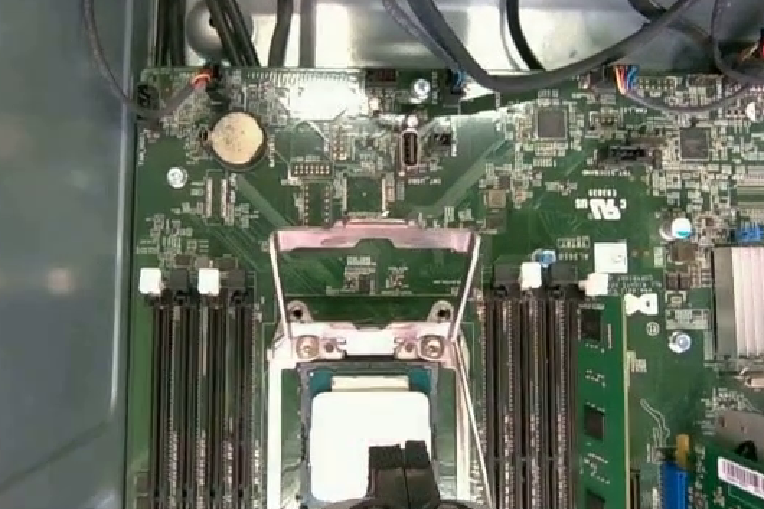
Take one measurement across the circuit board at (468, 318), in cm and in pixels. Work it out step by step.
True span ~ 22.4 cm
Edge pixels: (131, 318), (714, 318)
Span in the image = 714 - 131 = 583 px
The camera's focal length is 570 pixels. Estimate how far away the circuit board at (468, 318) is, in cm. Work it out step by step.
Distance = focal length * true span / span in the image = 570 * 22.4 / 583 = 21.9 cm
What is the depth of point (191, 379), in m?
0.210
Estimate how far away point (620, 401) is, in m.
0.189
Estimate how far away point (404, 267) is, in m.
0.220
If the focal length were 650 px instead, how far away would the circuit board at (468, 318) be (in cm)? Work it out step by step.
Distance = focal length * true span / span in the image = 650 * 22.4 / 583 = 25.0 cm
